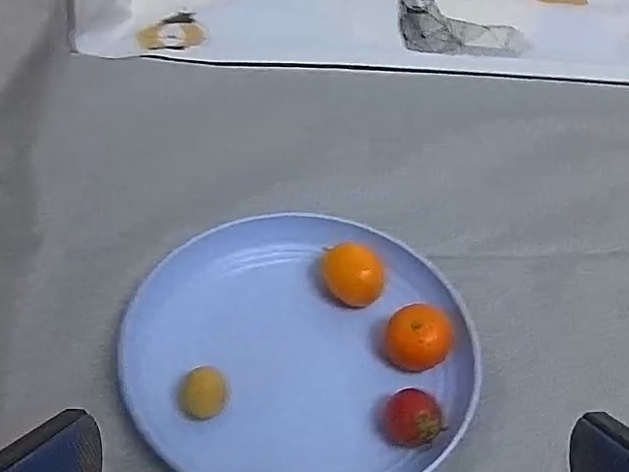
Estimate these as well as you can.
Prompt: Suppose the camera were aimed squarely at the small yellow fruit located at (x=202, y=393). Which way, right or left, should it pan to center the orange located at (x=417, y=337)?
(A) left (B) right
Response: (B) right

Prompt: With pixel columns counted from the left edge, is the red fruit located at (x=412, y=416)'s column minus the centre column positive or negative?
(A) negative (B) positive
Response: (B) positive

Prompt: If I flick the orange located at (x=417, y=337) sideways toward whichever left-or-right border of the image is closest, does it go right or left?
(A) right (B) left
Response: (A) right

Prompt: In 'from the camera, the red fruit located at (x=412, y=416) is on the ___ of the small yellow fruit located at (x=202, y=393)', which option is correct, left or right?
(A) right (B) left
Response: (A) right

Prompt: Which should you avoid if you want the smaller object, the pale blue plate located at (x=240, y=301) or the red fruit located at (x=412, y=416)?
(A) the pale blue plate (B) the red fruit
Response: (A) the pale blue plate

